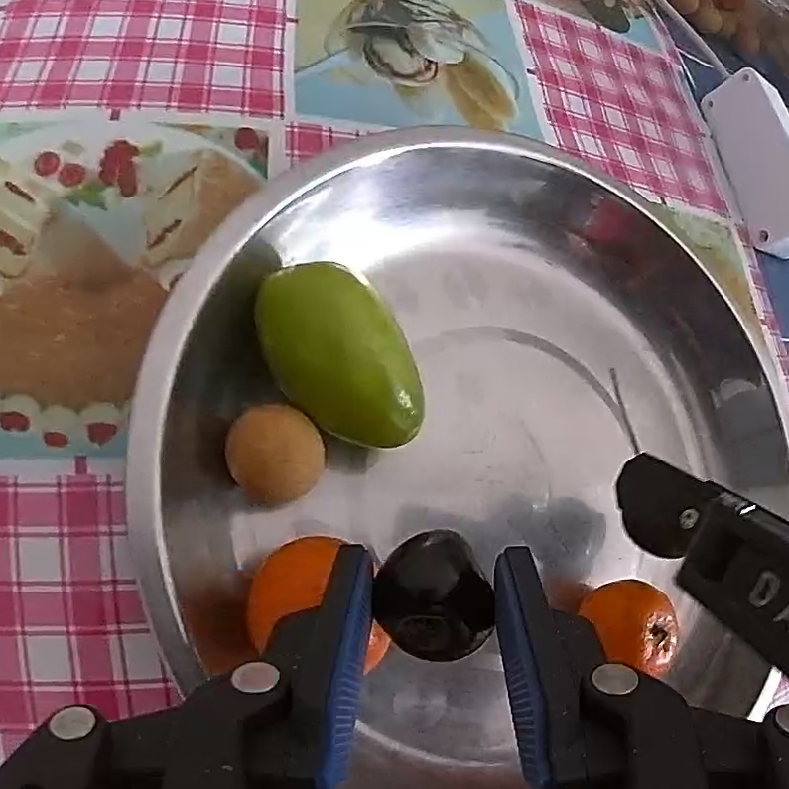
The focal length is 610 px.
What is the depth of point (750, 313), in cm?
28.6
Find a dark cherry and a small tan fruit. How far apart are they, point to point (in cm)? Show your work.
Dark cherry: at (434, 594), depth ≈ 11.8 cm
Small tan fruit: at (275, 454), depth ≈ 15.0 cm
Offset across the image ≈ 4.7 cm
Depth offset = 15.0 - 11.8 = 3.2 cm
Total distance = sqrt(offset across the image^2 + depth offset^2) = sqrt(4.7^2 + 3.2^2) = 5.7 cm
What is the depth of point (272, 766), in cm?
6.6
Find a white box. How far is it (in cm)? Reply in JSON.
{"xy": [769, 176], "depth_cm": 29.7}
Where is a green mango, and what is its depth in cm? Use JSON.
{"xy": [339, 354], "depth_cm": 15.3}
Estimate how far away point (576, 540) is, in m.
0.202
